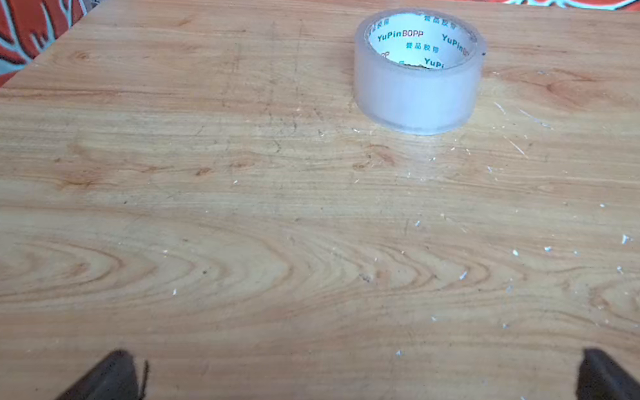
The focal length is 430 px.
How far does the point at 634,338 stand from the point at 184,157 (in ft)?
0.856

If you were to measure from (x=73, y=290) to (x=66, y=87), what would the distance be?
0.606 feet

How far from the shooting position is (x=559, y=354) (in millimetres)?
193

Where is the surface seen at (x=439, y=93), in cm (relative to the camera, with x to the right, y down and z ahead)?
(8.0, -6.7, 27.3)

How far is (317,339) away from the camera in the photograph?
205 mm

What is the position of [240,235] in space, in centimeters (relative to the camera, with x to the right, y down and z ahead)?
(-4.1, 1.6, 24.4)

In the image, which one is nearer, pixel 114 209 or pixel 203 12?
pixel 114 209

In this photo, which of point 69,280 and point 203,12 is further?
point 203,12

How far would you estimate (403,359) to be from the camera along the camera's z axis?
0.645 ft

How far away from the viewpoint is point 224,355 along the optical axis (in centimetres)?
20.2

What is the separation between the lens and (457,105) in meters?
0.284

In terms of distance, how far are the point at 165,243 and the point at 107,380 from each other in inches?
6.01

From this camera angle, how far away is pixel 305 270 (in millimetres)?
228

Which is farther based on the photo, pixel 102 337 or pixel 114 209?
pixel 114 209

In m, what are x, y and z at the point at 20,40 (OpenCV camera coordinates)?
(-0.273, -0.140, 0.408)

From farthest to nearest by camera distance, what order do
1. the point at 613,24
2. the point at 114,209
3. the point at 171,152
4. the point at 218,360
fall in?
the point at 613,24
the point at 171,152
the point at 114,209
the point at 218,360

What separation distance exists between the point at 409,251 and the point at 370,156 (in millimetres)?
72

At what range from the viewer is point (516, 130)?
29.2 cm

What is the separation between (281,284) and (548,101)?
0.788ft

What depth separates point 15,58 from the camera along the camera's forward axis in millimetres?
406

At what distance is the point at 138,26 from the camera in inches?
16.04

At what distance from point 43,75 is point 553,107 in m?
0.401

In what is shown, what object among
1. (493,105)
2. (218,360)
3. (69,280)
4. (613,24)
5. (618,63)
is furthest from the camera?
(613,24)
